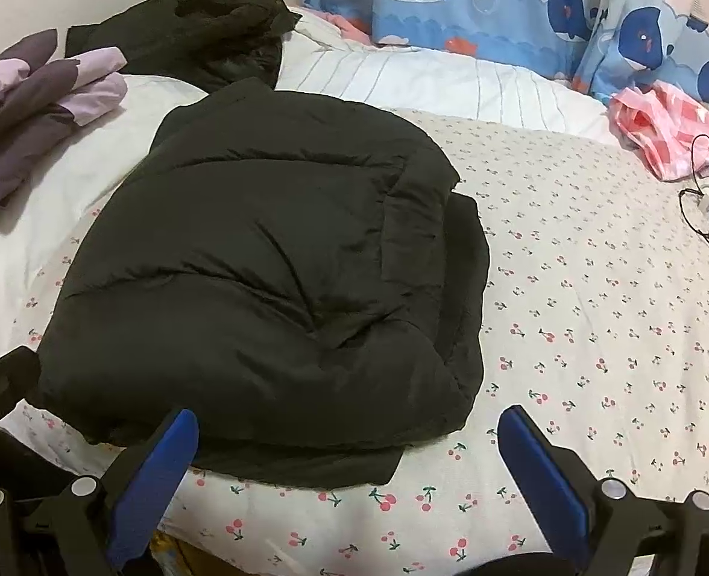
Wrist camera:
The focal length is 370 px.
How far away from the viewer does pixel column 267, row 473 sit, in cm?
Approximately 20.3 cm.
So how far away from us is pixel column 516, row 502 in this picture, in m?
Approximately 0.211 m.
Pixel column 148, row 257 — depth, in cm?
Approximately 17.3 cm.
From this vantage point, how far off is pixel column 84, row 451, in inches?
Approximately 9.6 in.
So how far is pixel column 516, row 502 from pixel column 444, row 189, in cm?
Approximately 23.4 cm.
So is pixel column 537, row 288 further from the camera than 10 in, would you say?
Yes.
